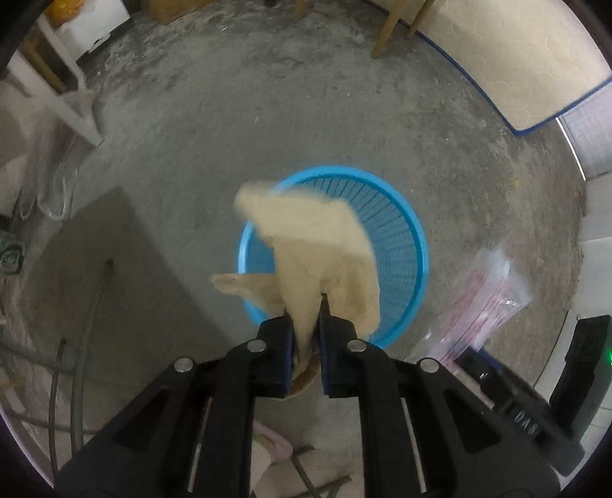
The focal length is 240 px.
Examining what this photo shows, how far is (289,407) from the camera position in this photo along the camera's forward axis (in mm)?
457

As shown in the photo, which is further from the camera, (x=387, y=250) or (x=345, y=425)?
(x=345, y=425)

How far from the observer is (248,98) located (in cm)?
52.2

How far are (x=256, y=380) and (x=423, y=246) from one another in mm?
293

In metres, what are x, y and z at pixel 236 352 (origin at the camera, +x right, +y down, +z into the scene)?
(-0.023, 0.035, 0.068)

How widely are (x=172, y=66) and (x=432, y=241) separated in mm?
953

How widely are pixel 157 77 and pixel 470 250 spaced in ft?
3.623

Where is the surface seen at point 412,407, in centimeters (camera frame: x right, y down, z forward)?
(3.2, 5.0, 5.4)

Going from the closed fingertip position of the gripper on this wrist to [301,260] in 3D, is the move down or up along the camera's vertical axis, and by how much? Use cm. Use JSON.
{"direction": "up", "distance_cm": 2.7}

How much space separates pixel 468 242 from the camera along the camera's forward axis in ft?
1.813

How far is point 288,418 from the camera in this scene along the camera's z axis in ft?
1.487

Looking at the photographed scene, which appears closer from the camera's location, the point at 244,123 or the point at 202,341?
the point at 202,341

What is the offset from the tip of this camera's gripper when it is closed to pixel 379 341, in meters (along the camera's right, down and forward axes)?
(0.094, 0.092, 0.147)

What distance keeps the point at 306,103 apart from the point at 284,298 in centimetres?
58.9

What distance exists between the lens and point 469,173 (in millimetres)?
581

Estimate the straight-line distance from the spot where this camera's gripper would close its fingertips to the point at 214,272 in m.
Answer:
0.397

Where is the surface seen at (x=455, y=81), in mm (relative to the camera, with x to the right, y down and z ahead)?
(596, -655, 635)

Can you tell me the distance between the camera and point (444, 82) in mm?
623

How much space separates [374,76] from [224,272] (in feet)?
2.323

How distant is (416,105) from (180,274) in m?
0.803

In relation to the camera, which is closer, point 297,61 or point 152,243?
point 152,243

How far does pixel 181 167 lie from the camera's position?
19.13 inches

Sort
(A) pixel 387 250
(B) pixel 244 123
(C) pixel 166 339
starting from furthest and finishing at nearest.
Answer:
(B) pixel 244 123
(C) pixel 166 339
(A) pixel 387 250

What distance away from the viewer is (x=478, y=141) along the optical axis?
60.8cm

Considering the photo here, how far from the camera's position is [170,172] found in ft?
1.579

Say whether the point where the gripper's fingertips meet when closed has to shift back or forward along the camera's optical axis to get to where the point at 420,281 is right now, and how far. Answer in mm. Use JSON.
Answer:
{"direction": "forward", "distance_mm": 161}

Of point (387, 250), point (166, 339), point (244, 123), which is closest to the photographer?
point (387, 250)
